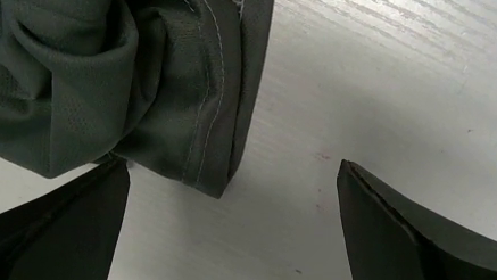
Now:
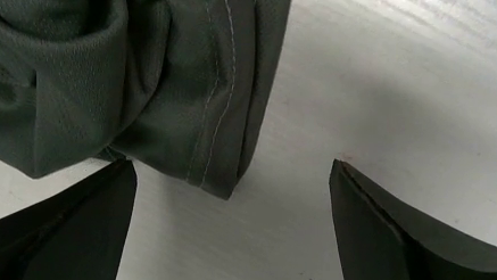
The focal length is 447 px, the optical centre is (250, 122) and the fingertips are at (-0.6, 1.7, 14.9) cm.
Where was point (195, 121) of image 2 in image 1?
[188, 126]
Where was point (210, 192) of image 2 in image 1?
[204, 192]
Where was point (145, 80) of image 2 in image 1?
[145, 90]
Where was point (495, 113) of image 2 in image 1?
[454, 114]
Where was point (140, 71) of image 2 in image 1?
[141, 82]
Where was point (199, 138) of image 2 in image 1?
[193, 142]
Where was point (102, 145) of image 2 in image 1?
[108, 149]
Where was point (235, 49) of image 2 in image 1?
[224, 62]
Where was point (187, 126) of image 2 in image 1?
[182, 131]
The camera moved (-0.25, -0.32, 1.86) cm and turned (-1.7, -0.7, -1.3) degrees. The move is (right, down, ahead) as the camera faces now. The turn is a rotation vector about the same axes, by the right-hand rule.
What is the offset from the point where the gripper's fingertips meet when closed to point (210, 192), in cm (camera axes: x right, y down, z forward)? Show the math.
Same point in image 1: (204, 192)
Lens distortion: small
Corrected for the turn = (204, 192) rotated by (1.7, 0.7, 1.3) degrees = (208, 177)
Shift in y = 177 - 192 = -15 px
Pixels from centre = 177 - 122 = 55 px
Depth = (focal length × move down - pixels from centre × move ahead) / shift = (447 × (-0.32) - 55 × 1.86) / (-15) = (-143.04 - 102.3) / (-15) = -245.34 / (-15) = 16.4 cm
Right of the camera = (x - centre x) × depth / focal length = (210 - 250) × 16.4 / 447 = -1.5 cm
Down from the camera = (y - centre y) × depth / focal length = (192 - 122) × 16.4 / 447 = 2.6 cm
Offset = (right, down, depth) - fingertips = (-1.5, 2.6, 16.4) - (-0.6, 1.7, 14.9) = (-0.9, 0.9, 1.5) cm
Would closing now pinch that exact spot? maybe
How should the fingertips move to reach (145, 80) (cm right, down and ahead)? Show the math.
Same point in image 1: (145, 90)
Lens distortion: small
Corrected for the turn = (145, 90) rotated by (1.7, 0.7, 1.3) degrees = (151, 74)
Shift in x = 151 - 145 = 6 px, too small to triangulate
Depth ≈ 14.4 cm
Right of the camera = (x - centre x) × depth / focal length = (145 - 250) × 14.4 / 447 = -3.4 cm
Down from the camera = (y - centre y) × depth / focal length = (80 - 122) × 14.4 / 447 = -1.4 cm
Offset = (right, down, depth) - fingertips = (-3.4, -1.4, 14.4) - (-0.6, 1.7, 14.9) = (-2.8, -3.1, -0.5) cm
Would closing now pinch that exact spot? no
